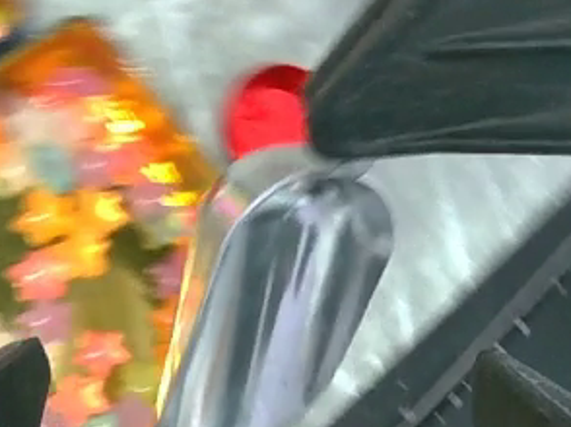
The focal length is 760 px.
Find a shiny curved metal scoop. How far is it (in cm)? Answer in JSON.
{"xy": [292, 249], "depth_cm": 20.1}
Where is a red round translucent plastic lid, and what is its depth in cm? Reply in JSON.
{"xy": [265, 111], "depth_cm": 37.1}
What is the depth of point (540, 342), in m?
0.43
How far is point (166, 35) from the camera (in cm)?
35.8
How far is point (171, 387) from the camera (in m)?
0.22
